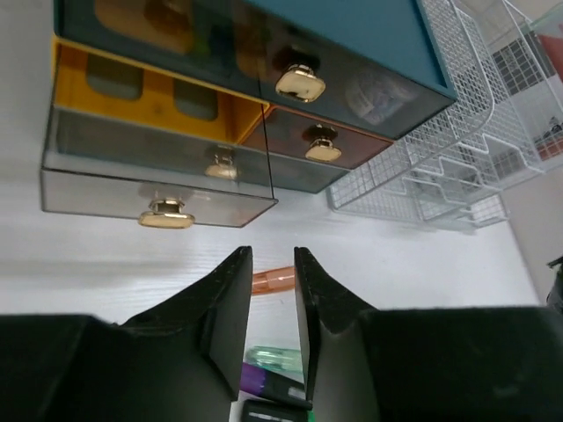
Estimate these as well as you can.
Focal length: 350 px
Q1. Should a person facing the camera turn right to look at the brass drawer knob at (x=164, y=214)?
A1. Yes

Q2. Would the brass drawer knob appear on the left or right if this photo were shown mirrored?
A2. Right

